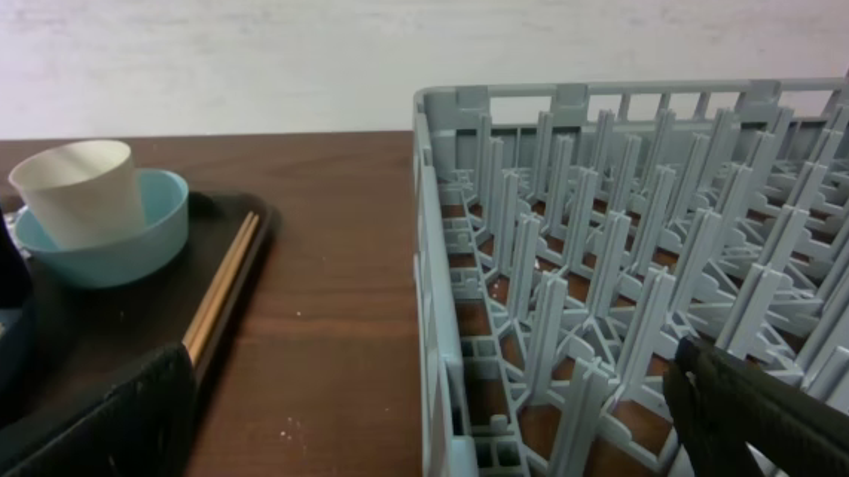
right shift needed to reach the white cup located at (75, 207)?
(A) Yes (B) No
B
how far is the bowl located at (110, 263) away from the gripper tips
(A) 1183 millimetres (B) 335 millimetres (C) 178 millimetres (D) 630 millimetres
B
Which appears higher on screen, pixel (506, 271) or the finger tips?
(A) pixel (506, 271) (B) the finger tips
A
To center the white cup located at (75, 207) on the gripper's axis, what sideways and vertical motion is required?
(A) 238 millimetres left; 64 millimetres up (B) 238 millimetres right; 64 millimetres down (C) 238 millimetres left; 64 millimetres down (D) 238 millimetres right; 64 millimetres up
C
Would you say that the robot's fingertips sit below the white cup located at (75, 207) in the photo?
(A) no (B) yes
B
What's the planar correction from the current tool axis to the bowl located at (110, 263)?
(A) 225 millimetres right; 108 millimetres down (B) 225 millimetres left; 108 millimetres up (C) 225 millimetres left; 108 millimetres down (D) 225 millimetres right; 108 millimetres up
C
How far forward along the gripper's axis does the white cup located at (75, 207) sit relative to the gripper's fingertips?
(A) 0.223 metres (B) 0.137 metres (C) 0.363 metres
A
